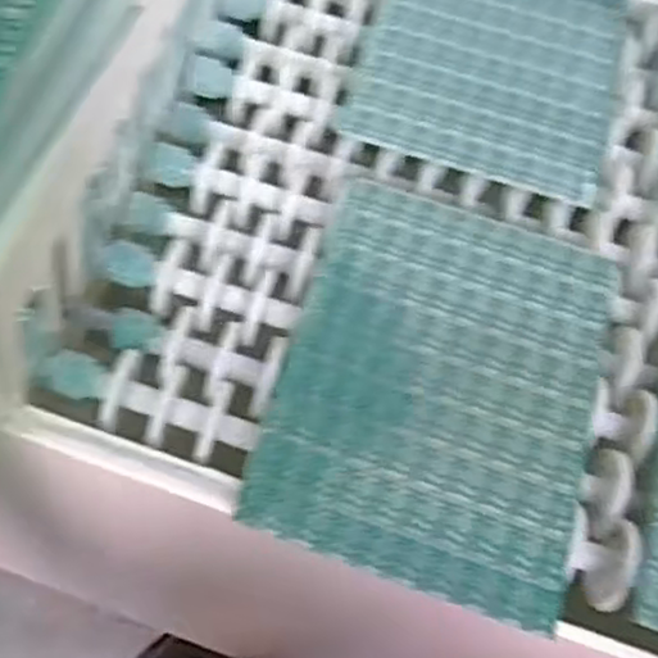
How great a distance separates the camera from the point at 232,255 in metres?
0.47

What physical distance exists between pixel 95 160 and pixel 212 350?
106 mm

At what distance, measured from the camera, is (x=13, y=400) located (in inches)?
15.02

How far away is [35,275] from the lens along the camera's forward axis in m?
0.37

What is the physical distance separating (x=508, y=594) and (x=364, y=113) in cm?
26.8

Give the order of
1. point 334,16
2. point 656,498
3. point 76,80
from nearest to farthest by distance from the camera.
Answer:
1. point 76,80
2. point 656,498
3. point 334,16

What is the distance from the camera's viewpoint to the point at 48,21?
30.8 cm

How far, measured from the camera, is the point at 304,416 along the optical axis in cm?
41.0

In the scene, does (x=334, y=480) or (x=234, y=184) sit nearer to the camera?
(x=334, y=480)

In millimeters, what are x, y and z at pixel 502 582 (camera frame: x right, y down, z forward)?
(71, 108, 393)

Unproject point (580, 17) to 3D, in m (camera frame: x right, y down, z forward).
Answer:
(0.148, -0.189, 0.592)

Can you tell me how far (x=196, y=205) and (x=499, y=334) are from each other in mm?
170

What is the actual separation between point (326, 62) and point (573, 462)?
265mm

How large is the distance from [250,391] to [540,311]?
0.490ft

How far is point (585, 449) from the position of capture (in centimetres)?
43.4

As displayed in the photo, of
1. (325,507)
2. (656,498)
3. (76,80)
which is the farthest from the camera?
(656,498)

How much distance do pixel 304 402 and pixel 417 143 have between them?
175 mm

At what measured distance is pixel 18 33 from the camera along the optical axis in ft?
0.95

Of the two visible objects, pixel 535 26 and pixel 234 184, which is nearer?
pixel 234 184

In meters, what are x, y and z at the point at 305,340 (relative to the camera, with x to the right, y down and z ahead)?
(-0.013, 0.006, 0.430)

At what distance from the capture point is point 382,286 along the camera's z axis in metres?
0.45

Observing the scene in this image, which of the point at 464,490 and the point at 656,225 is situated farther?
the point at 656,225

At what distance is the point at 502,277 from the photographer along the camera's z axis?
1.552ft
